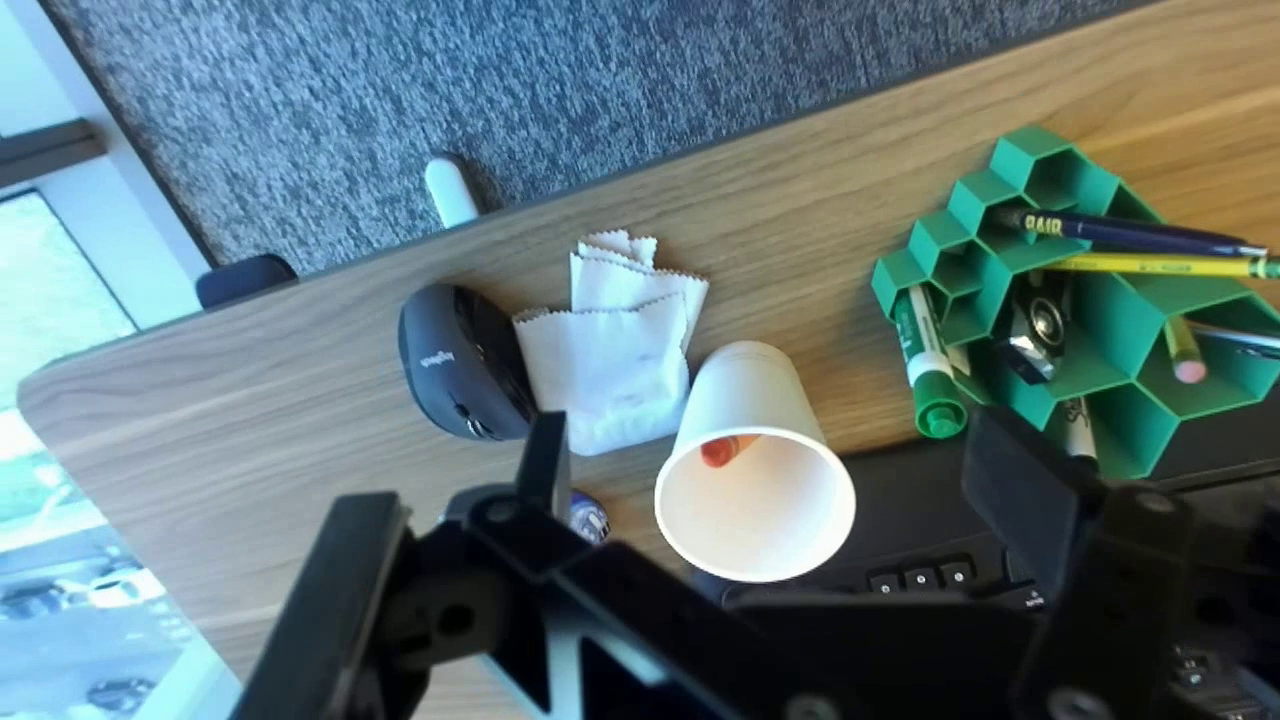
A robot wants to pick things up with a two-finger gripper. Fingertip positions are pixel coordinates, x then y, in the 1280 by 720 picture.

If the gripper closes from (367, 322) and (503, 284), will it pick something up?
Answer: No

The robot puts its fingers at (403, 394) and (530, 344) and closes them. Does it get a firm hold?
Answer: Yes

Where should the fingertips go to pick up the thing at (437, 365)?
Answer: [[402, 388], [533, 351]]

